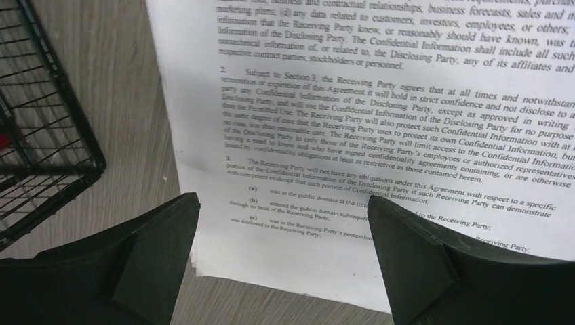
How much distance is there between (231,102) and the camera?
15.1 cm

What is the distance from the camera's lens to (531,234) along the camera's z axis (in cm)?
15.0

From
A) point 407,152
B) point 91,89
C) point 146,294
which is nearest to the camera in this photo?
point 146,294

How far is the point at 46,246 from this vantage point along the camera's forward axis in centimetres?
25.4

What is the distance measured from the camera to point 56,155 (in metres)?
0.196

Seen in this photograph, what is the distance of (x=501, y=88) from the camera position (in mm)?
121

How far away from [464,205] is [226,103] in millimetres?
134

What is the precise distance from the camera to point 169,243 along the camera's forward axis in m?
0.113

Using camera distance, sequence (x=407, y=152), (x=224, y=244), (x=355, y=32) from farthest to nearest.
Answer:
1. (x=224, y=244)
2. (x=407, y=152)
3. (x=355, y=32)

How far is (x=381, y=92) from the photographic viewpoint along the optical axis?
133 mm

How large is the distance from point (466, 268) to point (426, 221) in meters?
0.036

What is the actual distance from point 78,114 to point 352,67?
0.528ft

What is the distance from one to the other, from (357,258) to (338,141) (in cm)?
8.2

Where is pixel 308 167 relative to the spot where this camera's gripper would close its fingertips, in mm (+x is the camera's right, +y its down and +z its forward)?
(15, -16, 10)

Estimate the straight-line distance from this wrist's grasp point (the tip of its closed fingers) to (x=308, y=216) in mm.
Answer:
34

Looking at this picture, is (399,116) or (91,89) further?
(91,89)

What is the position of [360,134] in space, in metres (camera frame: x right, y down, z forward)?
(0.036, -0.014, 0.145)

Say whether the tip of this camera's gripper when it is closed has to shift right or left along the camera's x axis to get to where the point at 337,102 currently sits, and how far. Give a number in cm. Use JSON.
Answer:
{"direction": "right", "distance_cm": 2.7}

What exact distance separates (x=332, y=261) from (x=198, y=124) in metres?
0.118

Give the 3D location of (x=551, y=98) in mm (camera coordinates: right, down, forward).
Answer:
(109, -27, 119)

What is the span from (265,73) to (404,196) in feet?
0.315

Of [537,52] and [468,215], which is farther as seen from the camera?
[468,215]

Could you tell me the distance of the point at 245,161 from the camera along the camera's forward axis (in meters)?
0.167

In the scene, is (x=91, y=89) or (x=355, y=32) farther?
(x=91, y=89)

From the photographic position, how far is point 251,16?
0.129 m

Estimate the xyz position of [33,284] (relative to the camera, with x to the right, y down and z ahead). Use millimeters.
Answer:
(-46, 22, 53)

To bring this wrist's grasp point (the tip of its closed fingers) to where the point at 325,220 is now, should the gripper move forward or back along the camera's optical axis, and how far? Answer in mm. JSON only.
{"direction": "forward", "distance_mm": 25}
